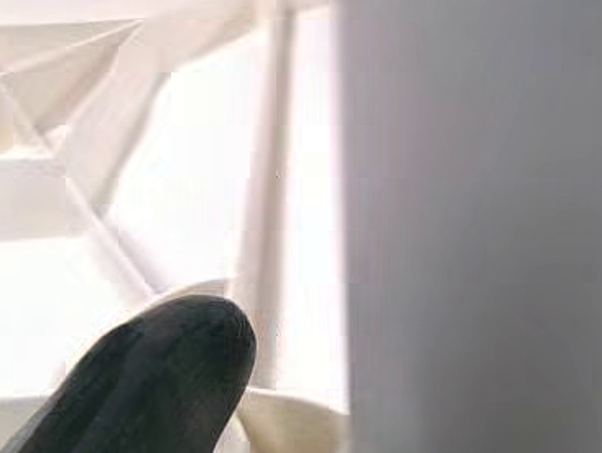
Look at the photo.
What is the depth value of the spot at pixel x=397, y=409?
It's 0.068m away.
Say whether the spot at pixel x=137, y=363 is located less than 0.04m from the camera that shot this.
Nope.
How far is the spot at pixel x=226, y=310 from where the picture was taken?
Approximately 0.099m.
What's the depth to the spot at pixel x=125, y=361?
Its depth is about 0.076m.
